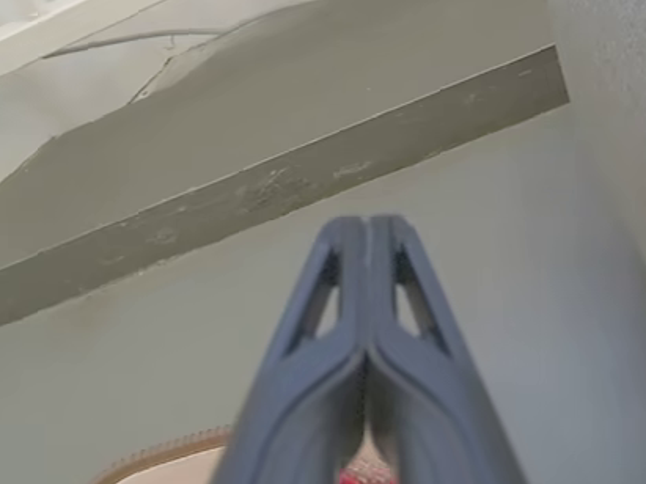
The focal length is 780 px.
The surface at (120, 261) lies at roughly 857 millimeters from the camera.
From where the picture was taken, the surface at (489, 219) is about 695 millimeters away.
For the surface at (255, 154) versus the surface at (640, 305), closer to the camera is the surface at (640, 305).
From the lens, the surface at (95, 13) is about 799 millimeters away.
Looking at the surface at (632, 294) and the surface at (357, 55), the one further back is the surface at (357, 55).
